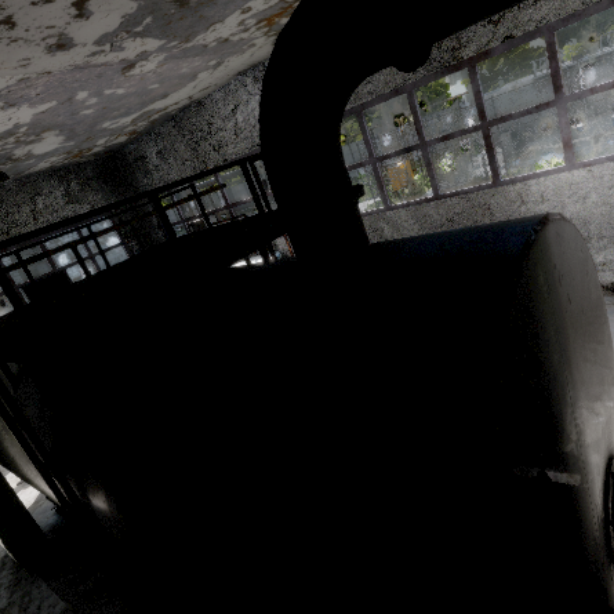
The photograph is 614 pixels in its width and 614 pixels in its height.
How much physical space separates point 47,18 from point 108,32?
1071 millimetres

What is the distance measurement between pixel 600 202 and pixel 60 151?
13.1 meters

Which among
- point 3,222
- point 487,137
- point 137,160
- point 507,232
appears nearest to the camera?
point 507,232

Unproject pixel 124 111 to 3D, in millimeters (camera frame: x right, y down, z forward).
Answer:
(-4351, -4697, 10463)

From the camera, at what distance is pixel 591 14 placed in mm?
6908

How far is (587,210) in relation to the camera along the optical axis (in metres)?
8.19

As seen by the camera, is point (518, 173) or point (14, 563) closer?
point (14, 563)

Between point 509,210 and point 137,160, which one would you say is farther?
point 137,160

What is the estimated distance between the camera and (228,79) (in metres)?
11.2

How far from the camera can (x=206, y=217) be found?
7032 millimetres

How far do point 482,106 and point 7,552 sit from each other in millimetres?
11680

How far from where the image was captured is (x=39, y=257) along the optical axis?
8888 millimetres

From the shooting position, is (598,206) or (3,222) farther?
(3,222)

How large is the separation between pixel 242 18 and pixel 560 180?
638cm

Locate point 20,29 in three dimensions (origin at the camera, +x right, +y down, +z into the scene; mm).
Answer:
(-3241, -3139, 4927)

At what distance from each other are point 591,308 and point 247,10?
21.9 ft

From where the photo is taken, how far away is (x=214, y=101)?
12.2 m

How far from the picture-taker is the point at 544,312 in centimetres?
255

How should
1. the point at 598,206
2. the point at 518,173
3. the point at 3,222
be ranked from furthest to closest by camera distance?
the point at 518,173, the point at 3,222, the point at 598,206

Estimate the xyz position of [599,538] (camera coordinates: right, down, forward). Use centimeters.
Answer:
(219, 173, 333)

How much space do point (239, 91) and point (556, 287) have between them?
35.7 ft

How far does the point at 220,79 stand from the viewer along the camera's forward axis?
10906 mm

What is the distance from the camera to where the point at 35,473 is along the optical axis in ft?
18.7
